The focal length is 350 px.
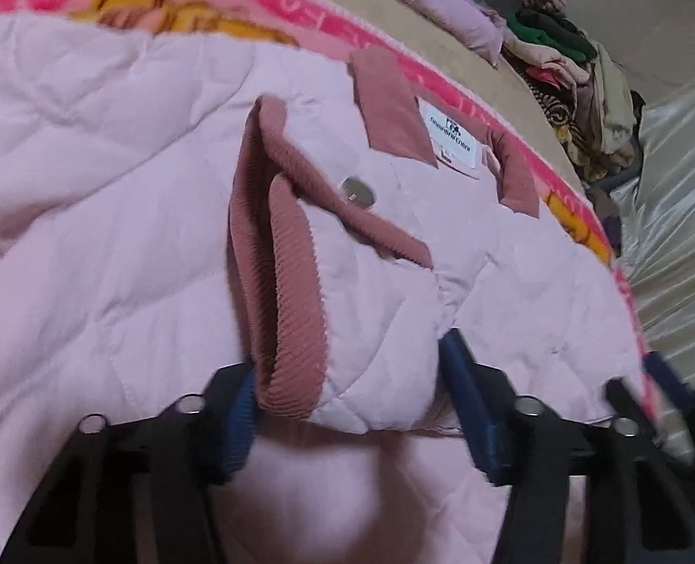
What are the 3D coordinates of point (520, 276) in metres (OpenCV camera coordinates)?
(0.101, -0.002, 0.187)

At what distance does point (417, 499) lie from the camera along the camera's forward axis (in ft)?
0.40

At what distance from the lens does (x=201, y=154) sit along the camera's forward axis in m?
0.14

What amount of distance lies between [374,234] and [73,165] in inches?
4.62

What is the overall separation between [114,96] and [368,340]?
155 millimetres

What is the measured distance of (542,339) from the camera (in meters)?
0.17

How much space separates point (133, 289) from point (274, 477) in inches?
2.99

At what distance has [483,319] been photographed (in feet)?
0.51

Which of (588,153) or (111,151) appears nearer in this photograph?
(111,151)

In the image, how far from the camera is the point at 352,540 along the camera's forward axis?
3.96 inches

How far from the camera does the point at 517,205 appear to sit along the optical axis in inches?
11.43

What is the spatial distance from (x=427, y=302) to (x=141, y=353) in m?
0.10

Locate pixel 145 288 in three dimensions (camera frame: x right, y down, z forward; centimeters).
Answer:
(-6.7, 0.3, 10.2)

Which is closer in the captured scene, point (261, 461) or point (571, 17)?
point (261, 461)

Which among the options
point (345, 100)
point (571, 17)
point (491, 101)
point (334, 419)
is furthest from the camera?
point (571, 17)

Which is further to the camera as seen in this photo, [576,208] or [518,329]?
[576,208]

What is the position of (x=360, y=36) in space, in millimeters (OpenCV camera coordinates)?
(16, -316, 372)

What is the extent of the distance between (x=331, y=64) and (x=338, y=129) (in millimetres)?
76

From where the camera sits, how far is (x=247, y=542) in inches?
3.33

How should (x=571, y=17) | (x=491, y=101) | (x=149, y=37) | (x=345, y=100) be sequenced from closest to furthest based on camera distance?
(x=149, y=37), (x=345, y=100), (x=491, y=101), (x=571, y=17)

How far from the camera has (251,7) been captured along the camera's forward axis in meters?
0.27

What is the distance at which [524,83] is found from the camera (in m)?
1.12
